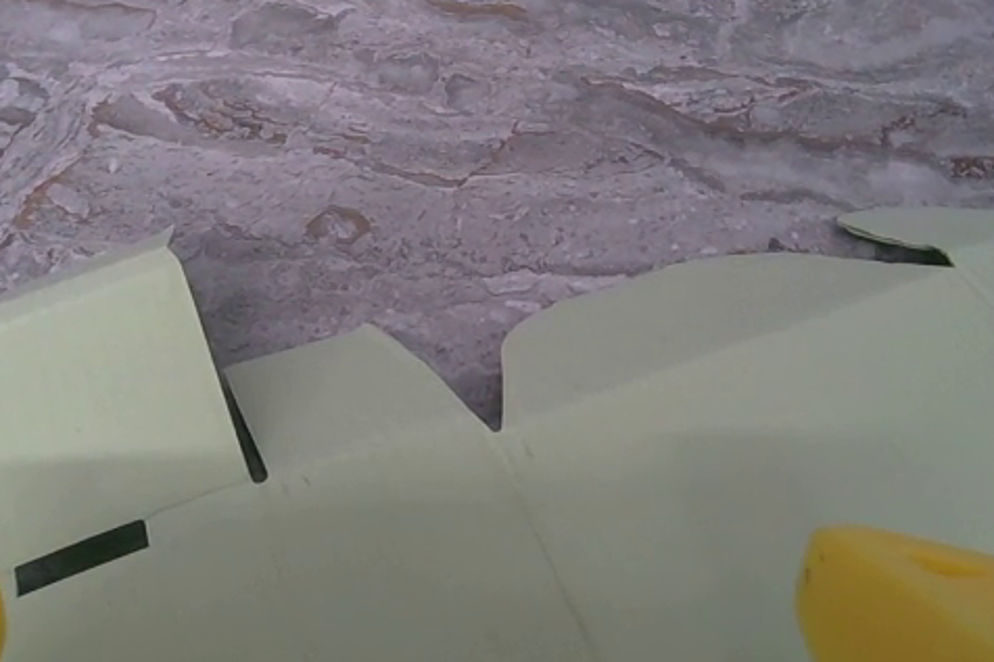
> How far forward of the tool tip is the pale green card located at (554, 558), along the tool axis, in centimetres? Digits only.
2.9
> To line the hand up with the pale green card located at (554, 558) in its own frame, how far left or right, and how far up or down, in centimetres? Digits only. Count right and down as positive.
[+2.6, +2.6]
